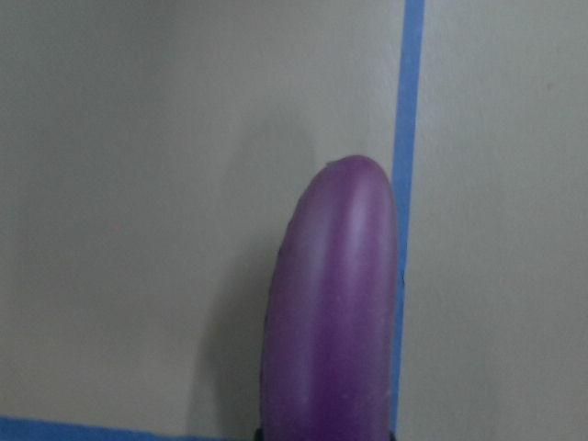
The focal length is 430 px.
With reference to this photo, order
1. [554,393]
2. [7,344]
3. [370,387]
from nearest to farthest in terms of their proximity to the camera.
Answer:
[370,387] < [7,344] < [554,393]

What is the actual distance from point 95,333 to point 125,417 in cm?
3.8

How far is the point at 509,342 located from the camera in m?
0.20

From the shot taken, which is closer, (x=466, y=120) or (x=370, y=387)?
(x=370, y=387)

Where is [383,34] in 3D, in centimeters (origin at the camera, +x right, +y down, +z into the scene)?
(4.4, -9.3, 21.1)

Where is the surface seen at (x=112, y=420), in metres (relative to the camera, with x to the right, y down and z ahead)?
(-0.078, 0.085, 0.182)

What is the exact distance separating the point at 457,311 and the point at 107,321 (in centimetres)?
15.9

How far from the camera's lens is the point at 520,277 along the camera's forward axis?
0.21 m

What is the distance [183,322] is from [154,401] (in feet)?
0.12

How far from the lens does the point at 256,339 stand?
0.627ft

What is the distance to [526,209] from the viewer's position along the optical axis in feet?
0.69

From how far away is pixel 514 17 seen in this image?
21.9cm

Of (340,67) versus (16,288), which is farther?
(340,67)

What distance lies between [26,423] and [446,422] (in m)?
0.18

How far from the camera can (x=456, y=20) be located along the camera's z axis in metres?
0.22

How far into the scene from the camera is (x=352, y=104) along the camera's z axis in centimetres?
20.6

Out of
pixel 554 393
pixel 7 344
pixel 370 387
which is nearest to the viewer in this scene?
pixel 370 387

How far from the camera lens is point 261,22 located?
20.6 cm

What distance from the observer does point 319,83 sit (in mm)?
206

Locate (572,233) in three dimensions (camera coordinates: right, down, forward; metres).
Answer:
(0.138, 0.006, 0.211)

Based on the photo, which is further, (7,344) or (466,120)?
(466,120)

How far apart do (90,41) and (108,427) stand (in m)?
0.17

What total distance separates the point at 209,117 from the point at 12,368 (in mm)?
138
